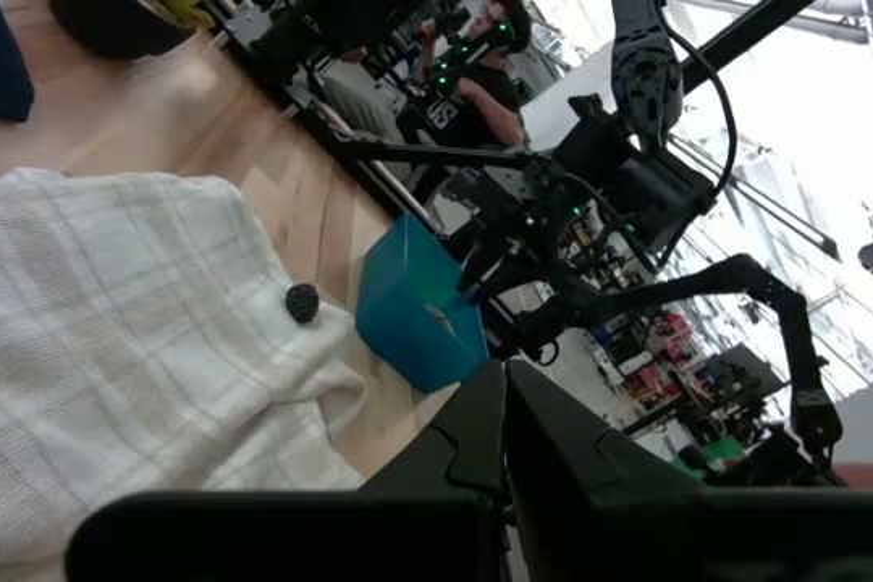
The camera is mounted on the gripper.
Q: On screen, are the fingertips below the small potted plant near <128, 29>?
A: yes
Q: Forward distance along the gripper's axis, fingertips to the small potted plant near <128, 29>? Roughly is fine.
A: 34 centimetres
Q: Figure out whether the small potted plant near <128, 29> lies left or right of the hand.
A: left
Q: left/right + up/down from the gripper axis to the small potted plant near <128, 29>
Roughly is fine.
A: 26 centimetres to the left; 11 centimetres up
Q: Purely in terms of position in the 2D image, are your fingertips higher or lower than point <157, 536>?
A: higher
